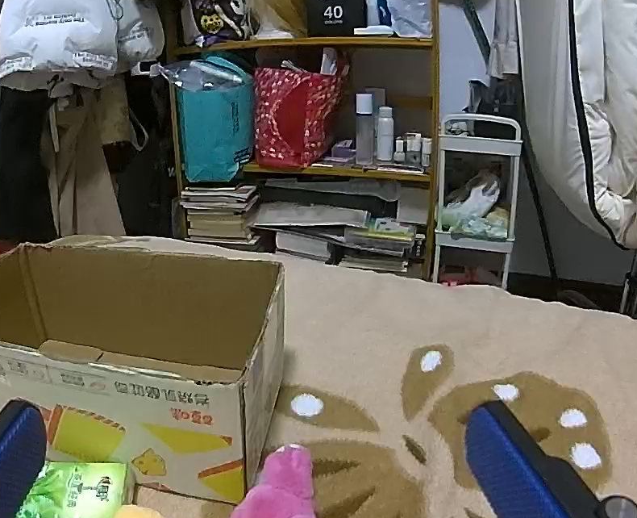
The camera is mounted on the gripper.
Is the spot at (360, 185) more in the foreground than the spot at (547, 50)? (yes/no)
No
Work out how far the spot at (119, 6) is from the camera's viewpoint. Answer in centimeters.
97.4 cm from the camera.
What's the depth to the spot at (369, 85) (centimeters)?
That's 132.7 cm.
